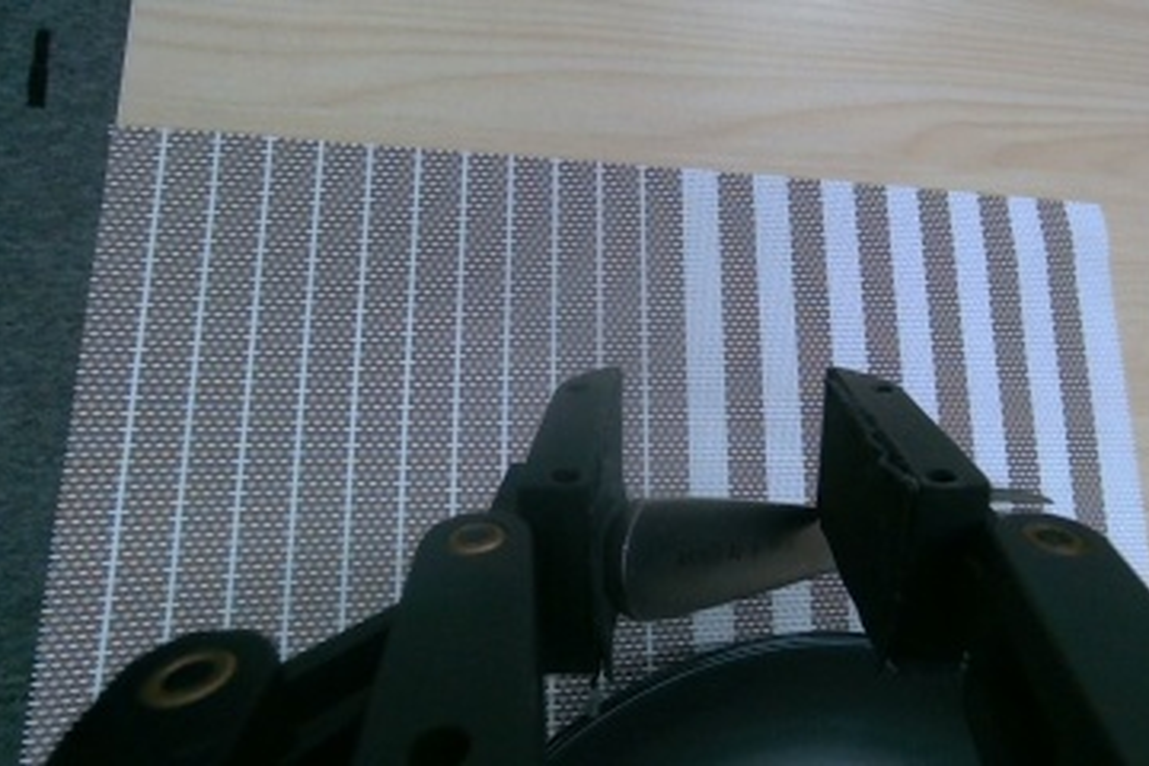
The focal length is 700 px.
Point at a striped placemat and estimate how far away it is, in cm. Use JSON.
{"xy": [355, 295], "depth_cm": 18.4}
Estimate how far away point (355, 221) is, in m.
0.187
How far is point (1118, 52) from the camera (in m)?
0.256
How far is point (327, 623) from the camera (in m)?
0.169
